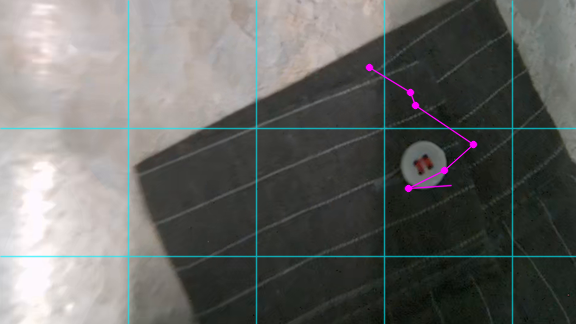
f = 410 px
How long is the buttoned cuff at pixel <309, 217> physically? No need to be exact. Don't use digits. eleven centimetres
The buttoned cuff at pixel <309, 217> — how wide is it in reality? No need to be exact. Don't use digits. six centimetres
